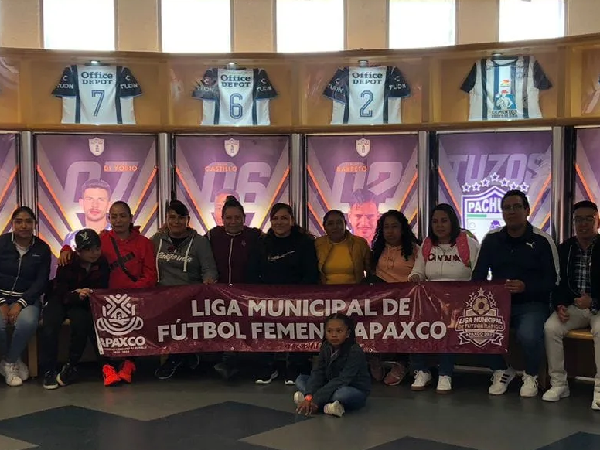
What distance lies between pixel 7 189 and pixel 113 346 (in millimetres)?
2158

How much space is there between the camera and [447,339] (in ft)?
26.1

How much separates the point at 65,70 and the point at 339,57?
2.69 m

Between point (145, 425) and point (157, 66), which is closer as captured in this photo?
point (145, 425)

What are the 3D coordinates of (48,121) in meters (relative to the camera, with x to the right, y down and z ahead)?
(-2.45, -1.01, 9.69)

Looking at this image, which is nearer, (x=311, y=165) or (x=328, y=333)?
(x=328, y=333)

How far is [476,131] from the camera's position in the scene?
30.1 feet

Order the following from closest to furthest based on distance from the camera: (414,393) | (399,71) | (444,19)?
(414,393), (399,71), (444,19)

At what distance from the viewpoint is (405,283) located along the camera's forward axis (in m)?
8.07

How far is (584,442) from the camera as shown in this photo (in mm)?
6204

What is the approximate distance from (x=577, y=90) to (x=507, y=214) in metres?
1.57

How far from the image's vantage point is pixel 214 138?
9.92m

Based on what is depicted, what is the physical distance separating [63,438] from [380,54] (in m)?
4.96

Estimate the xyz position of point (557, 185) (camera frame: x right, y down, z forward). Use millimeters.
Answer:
(2333, -354, 8722)

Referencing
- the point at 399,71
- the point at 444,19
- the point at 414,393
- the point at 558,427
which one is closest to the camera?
the point at 558,427

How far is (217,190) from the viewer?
9916mm

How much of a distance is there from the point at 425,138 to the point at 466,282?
6.37 ft

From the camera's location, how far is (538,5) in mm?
14740

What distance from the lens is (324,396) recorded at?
279 inches

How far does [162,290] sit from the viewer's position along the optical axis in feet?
27.5

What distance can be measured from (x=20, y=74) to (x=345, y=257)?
12.0ft

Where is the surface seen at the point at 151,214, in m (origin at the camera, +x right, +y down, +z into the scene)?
(-1.48, -0.10, 9.86)

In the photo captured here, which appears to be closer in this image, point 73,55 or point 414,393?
point 414,393
